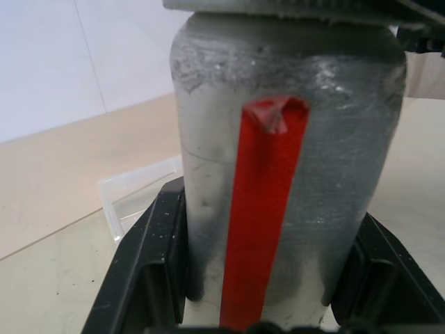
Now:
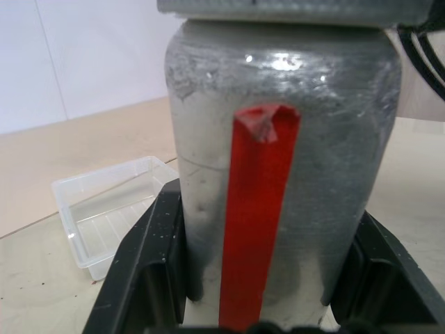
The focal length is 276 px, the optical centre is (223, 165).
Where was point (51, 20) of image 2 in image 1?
[88, 15]
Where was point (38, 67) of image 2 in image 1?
[78, 62]
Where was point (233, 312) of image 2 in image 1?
on the gripper
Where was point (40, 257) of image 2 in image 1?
[89, 254]
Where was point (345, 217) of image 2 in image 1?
on the gripper
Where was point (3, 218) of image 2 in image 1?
[54, 214]
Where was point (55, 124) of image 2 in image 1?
[96, 117]
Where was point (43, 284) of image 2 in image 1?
[93, 281]
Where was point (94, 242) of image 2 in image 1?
hidden
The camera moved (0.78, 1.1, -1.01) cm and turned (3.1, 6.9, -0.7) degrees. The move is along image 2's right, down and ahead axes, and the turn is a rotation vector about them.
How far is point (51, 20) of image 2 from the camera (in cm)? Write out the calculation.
Match in image 1: (88, 15)
Lens distortion: small
With the camera's turn undone = (88, 15) rotated by (-3.1, -6.9, 0.7) degrees = (51, 22)
Parallax in y = 22 - 20 = 2 px, too small to triangulate
Depth by eye ~ 59.1 cm
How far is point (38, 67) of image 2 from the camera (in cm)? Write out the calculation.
Match in image 1: (78, 62)
Lens distortion: small
With the camera's turn undone = (78, 62) rotated by (-3.1, -6.9, 0.7) degrees = (37, 70)
Parallax in y = 70 - 67 = 3 px, too small to triangulate
Depth by eye ~ 58.8 cm
